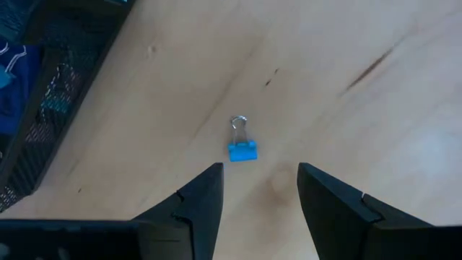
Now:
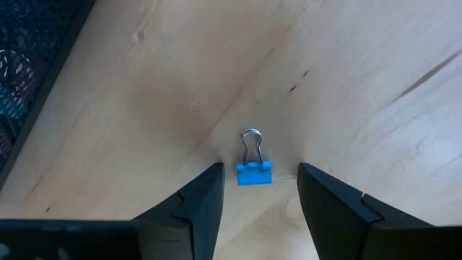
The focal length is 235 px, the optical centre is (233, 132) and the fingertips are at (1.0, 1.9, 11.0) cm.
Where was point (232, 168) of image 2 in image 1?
[224, 149]
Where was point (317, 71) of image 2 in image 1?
[285, 68]
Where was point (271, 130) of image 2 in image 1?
[254, 115]
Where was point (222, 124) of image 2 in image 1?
[216, 113]
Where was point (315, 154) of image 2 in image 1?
[291, 136]
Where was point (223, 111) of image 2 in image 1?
[216, 103]
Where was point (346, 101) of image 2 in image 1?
[309, 91]
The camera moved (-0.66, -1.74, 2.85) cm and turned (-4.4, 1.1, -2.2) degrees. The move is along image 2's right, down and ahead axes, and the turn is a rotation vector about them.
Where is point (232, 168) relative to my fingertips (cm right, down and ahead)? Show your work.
In image 1: (224, 149)
Lens distortion: small
Without the rotation = (224, 149) rotated by (4.4, -1.1, 2.2) degrees = (219, 130)
Parallax in y = 130 - 168 = -38 px
Pixels from centre = 130 - 132 = -2 px
Depth = (focal length * move down - pixels from centre * move ahead) / parallax = (235 * (-1.74) - (-2) * 2.85) / (-38) = (-408.9 - (-5.7)) / (-38) = -403.2 / (-38) = 10.6 cm
Right of the camera = (x - centre x) * depth / focal length = (232 - 233) * 10.6 / 235 = 0.0 cm
Down from the camera = (y - centre y) * depth / focal length = (168 - 132) * 10.6 / 235 = 1.6 cm
From the fingertips = (right, down, depth) - fingertips = (0.0, 1.6, 10.6) - (1.0, 1.9, 11.0) = (-1.0, -0.3, -0.4) cm
Between the fingers? yes
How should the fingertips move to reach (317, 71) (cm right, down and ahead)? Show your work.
In image 1: (285, 68)
Lens distortion: small
Without the rotation = (285, 68) rotated by (4.4, -1.1, 2.2) degrees = (284, 51)
Parallax in x = 284 - 317 = -33 px
Pixels from centre = 284 - 233 = 51 px
Depth = (focal length * move right - pixels from centre * move ahead) / parallax = (235 * (-0.66) - 51 * 2.85) / (-33) = (-155.1 - 145.35) / (-33) = -300.45 / (-33) = 9.1 cm
Right of the camera = (x - centre x) * depth / focal length = (317 - 233) * 9.1 / 235 = 3.3 cm
Down from the camera = (y - centre y) * depth / focal length = (71 - 132) * 9.1 / 235 = -2.4 cm
From the fingertips = (right, down, depth) - fingertips = (3.3, -2.4, 9.1) - (1.0, 1.9, 11.0) = (2.3, -4.3, -1.9) cm
Between the fingers? no
